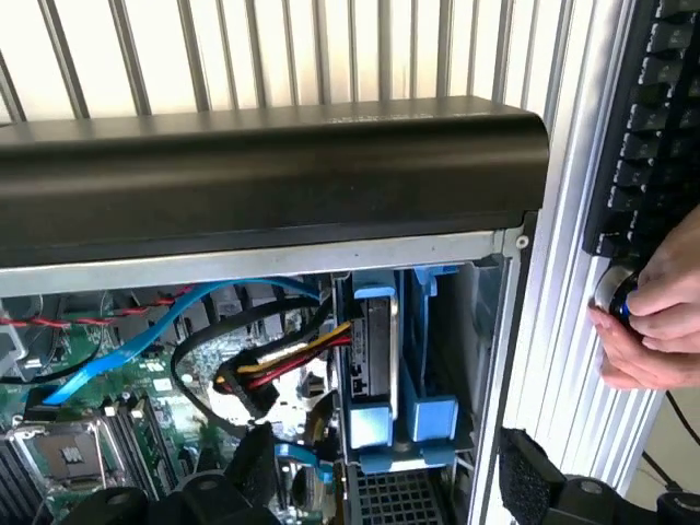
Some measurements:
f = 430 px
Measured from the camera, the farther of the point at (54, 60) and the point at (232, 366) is the point at (54, 60).
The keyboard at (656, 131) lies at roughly 29 cm from the camera.
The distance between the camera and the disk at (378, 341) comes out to 19 cm.
